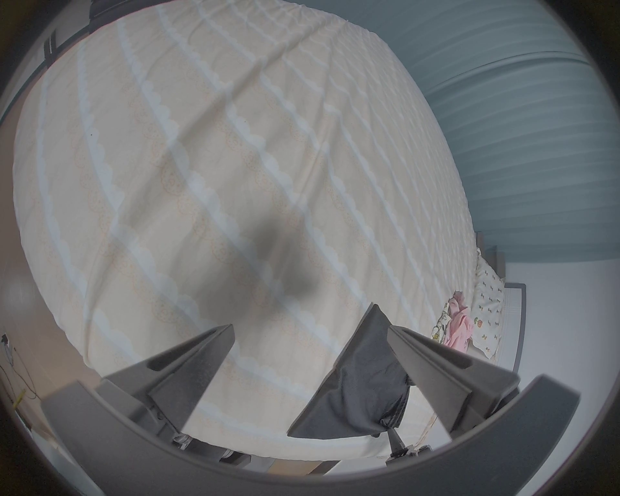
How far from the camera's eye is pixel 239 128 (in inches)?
5.75

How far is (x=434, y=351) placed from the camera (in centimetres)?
5.2

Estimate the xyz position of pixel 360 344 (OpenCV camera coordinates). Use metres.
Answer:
(0.075, 0.140, 0.218)

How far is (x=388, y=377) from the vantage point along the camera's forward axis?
251 mm

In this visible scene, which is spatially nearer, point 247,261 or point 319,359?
point 247,261

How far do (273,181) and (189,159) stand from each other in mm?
86

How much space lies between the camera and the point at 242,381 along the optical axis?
13.9 cm

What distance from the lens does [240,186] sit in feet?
0.488

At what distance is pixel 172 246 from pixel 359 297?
0.760 feet

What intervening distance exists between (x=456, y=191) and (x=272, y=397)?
3.370 feet

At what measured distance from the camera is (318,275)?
196mm

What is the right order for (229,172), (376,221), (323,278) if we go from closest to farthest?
1. (229,172)
2. (323,278)
3. (376,221)

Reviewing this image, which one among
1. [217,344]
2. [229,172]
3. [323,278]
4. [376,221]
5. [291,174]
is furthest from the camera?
[376,221]

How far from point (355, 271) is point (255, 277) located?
0.446ft

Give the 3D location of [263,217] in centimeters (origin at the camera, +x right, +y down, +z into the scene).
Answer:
(-4.5, -3.0, 16.2)

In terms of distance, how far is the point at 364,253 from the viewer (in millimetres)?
238

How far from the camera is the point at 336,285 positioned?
8.25 inches

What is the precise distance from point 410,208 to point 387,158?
11.8 cm

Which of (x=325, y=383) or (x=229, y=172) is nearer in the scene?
(x=229, y=172)

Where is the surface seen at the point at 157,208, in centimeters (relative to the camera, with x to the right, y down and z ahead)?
(-12.8, -3.4, 10.9)

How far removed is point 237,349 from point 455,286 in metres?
0.774

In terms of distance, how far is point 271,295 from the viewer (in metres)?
0.164

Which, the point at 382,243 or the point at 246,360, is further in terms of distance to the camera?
the point at 382,243
